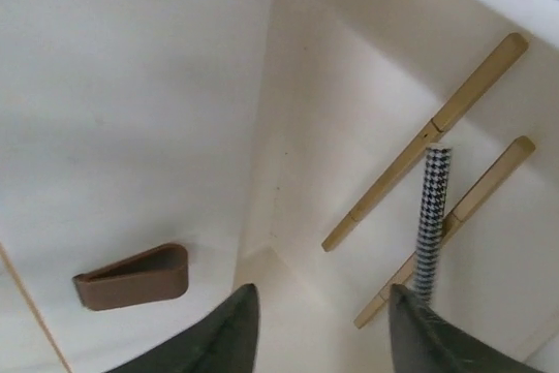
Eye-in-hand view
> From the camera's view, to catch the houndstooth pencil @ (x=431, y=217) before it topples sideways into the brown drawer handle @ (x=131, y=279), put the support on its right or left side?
left
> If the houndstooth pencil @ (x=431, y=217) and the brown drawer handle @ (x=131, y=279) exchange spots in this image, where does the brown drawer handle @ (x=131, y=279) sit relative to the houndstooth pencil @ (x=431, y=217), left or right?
right
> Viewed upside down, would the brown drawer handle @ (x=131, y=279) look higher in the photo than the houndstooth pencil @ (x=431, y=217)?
yes
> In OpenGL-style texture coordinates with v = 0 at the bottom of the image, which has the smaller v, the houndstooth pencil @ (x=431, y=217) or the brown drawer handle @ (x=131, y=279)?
the brown drawer handle
